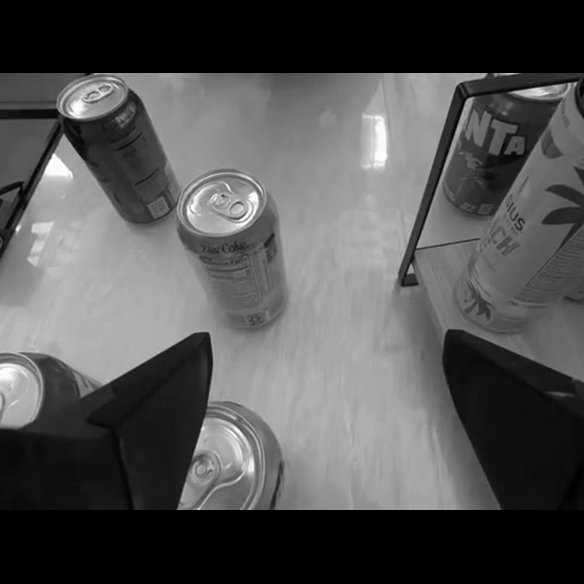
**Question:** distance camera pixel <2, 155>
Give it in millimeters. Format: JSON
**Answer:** {"estimate_mm": 1702}

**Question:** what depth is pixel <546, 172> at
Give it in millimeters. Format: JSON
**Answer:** {"estimate_mm": 166}

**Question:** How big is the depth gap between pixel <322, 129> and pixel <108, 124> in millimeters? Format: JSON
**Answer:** {"estimate_mm": 158}

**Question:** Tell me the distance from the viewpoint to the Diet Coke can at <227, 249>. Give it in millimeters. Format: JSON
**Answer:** {"estimate_mm": 230}

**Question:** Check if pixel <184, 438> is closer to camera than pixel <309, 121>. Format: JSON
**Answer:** {"estimate": true}

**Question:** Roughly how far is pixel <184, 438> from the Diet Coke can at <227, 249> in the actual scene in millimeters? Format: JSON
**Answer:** {"estimate_mm": 157}

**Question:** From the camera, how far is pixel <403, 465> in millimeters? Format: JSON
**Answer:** {"estimate_mm": 275}

